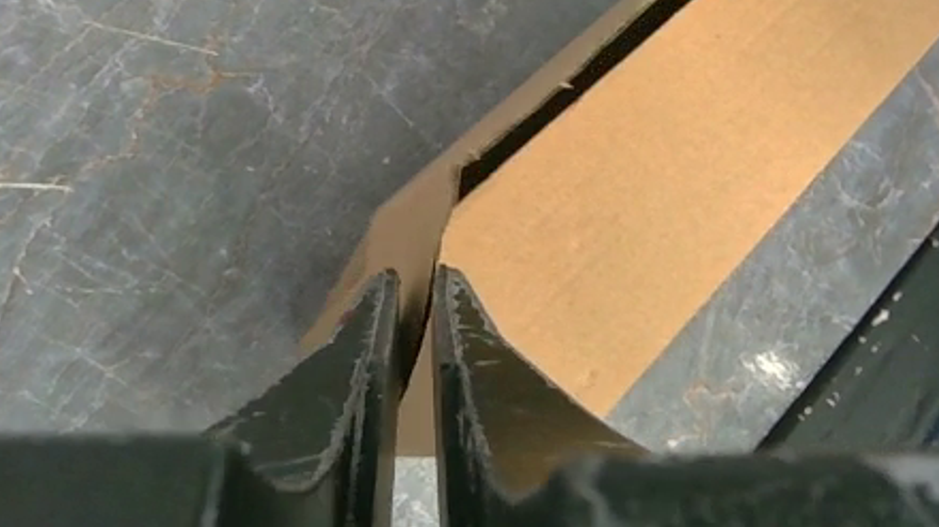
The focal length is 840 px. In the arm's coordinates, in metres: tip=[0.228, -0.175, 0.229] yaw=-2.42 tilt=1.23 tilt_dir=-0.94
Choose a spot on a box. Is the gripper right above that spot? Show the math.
Box: at (730, 109)
Going straight down, the gripper lands at: (294, 391)
Offset right in the picture ≈ 0.097 m
Offset up in the picture ≈ 0.060 m
Picture right, in the arm's axes = (cos(yaw), sin(yaw)) = (cos(-2.42), sin(-2.42)) = (-0.751, -0.661)
Picture up, in the arm's axes = (-sin(yaw), cos(yaw)) = (0.661, -0.751)
Move = offset right * picture right + offset up * picture up = 0.097 * (-0.751, -0.661) + 0.060 * (0.661, -0.751) = (-0.033, -0.109) m
New position = tip + move = (0.228, -0.175) + (-0.033, -0.109) = (0.195, -0.284) m
Distance to move = sqrt((-0.033)^2 + (-0.109)^2) = 0.114 m
Lined up (within 0.02 m)? 0.114 >= 0.02, so no
